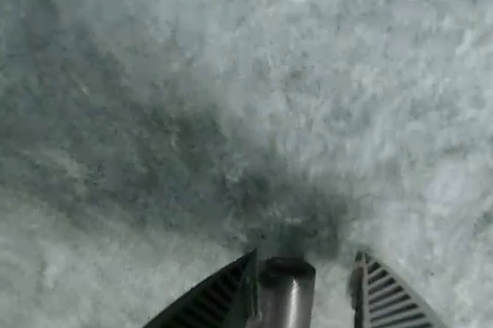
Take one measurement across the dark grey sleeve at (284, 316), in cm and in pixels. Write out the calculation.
Actual size ≈ 1.5 cm
Edges: (258, 313), (310, 319)
Size in the image = √((310 − 258)² + (319 − 313)²) = 52 px
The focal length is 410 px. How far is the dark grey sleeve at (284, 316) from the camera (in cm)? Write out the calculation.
Depth = focal length × actual size / size in the image = 410 × 1.5 / 52 = 11.8 cm
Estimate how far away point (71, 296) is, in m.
0.138
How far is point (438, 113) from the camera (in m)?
0.119
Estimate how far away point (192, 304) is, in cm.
10.4
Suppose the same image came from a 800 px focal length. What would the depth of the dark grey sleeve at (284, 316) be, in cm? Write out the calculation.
Depth = focal length × actual size / size in the image = 800 × 1.5 / 52 = 23.1 cm
